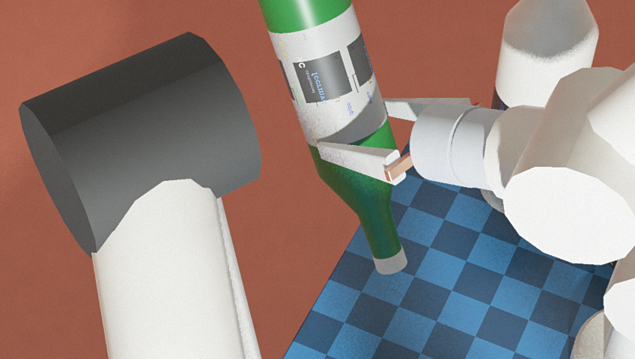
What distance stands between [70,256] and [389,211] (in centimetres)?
128.8

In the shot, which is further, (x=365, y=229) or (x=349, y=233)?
(x=349, y=233)

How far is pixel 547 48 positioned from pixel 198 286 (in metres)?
0.621

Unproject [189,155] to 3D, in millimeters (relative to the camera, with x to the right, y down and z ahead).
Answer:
(-58, -11, 536)

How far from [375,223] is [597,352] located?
245 millimetres

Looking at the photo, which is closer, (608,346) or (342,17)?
(342,17)

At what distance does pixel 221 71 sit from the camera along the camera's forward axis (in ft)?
1.788

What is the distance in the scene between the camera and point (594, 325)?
3.673 ft

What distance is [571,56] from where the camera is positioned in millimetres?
1071

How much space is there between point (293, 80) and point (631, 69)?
308mm

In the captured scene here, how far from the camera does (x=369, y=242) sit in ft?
3.585

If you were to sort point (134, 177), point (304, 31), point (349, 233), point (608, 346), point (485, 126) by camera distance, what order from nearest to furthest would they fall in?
point (134, 177), point (485, 126), point (304, 31), point (608, 346), point (349, 233)

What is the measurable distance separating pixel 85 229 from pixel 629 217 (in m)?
0.407

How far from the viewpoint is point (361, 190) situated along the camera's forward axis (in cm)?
104.2

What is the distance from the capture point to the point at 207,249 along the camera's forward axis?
0.539 metres

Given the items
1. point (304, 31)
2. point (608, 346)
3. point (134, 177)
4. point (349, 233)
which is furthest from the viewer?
point (349, 233)

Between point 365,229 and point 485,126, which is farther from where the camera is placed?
point 365,229

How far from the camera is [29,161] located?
94.52 inches

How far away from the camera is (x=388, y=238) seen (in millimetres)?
1084

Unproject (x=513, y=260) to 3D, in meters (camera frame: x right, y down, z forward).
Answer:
(0.203, 0.084, 1.212)

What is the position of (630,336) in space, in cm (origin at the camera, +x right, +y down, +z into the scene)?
(26.5, 13.3, 99.2)

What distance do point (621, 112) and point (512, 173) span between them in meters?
0.090

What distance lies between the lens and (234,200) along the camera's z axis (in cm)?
233.2
